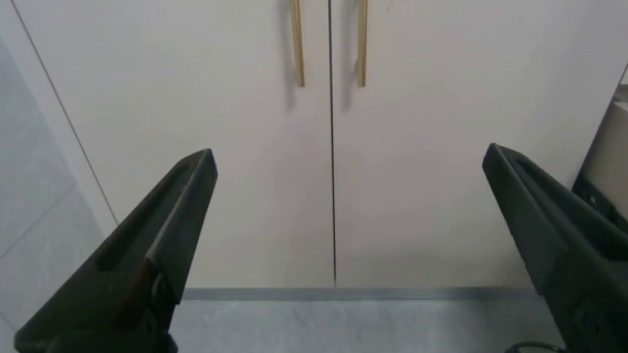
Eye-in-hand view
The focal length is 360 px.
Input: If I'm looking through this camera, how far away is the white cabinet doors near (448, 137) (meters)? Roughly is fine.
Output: 0.51 m or so.
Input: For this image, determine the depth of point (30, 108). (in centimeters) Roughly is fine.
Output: Looks like 50 cm.
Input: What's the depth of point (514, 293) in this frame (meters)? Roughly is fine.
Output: It's roughly 0.78 m from the lens.
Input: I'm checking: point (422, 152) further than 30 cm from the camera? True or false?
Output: true
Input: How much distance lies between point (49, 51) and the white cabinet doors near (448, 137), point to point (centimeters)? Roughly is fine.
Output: approx 54 cm
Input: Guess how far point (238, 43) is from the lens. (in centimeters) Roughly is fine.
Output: The camera is 44 cm from point (238, 43).
